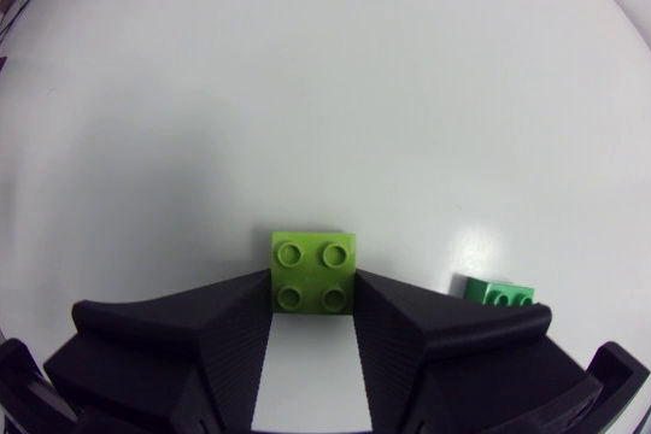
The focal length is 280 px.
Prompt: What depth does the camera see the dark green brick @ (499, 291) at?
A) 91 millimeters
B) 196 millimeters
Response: A

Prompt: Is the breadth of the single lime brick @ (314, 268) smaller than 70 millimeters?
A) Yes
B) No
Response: A

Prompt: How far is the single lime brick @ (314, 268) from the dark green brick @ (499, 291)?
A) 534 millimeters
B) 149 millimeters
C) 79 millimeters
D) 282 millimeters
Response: C

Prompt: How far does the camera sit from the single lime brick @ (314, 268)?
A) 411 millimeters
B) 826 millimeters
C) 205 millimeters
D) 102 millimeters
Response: D

